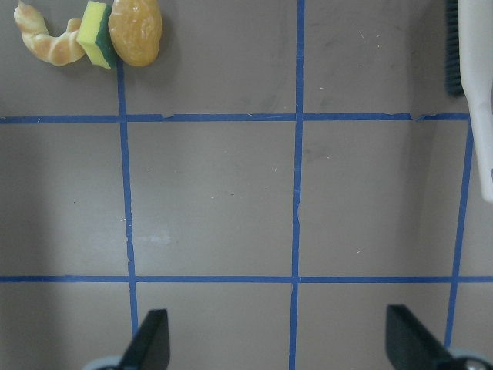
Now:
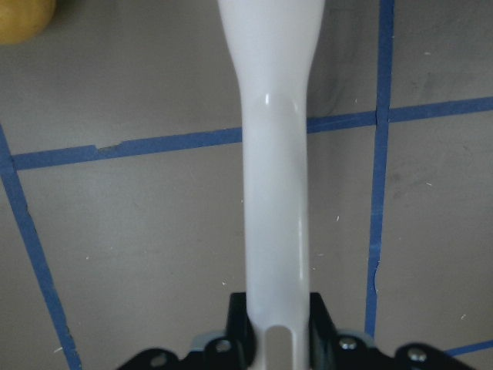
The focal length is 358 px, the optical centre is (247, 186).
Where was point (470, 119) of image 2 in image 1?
[348, 123]
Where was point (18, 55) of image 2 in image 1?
[138, 72]
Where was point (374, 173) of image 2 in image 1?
[295, 146]
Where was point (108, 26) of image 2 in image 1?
[176, 64]
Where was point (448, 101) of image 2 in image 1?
[335, 113]
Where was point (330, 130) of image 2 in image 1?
[271, 120]
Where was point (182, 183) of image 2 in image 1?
[197, 137]
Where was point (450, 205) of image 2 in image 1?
[341, 172]
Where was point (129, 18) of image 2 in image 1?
[185, 61]
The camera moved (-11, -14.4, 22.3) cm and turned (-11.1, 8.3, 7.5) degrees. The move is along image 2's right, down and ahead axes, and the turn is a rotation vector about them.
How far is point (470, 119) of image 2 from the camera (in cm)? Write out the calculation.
Same point in image 1: (348, 123)
Lens distortion: small
Without the rotation = (348, 123) rotated by (11.1, -8.3, -7.5) degrees = (284, 41)
Disparity in x = 284 - 470 = -186 px
Pixels from centre = 284 - 247 = 37 px
Depth = (focal length * move right - pixels from centre * move ahead) / disparity = (358 * (-11) - 37 * 22.3) / (-186) = (-3938 - 825.1) / (-186) = -4763.1 / (-186) = 25.6 cm
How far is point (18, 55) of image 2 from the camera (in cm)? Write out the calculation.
Same point in image 1: (138, 72)
Lens distortion: small
Without the rotation = (138, 72) rotated by (11.1, -8.3, -7.5) degrees = (44, 1)
Disparity in y = 1 - 55 = -54 px
Pixels from centre = 1 - 186 = -185 px
Depth = (focal length * move down - pixels from centre * move ahead) / disparity = (358 * (-14.4) - (-185) * 22.3) / (-54) = (-5155.2 - (-4125.5)) / (-54) = -1029.7 / (-54) = 19.1 cm
